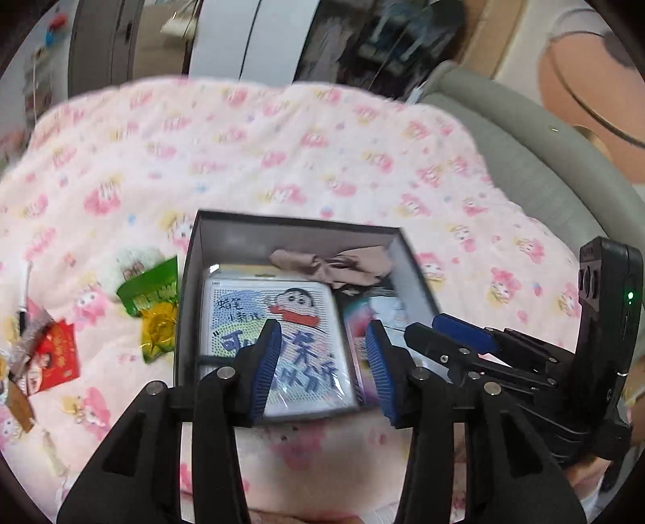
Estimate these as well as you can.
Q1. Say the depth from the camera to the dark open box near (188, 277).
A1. It's about 23.2 cm away.

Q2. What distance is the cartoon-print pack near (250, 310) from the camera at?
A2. Close to 28.5 cm.

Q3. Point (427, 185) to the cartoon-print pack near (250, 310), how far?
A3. The distance is about 59.8 cm.

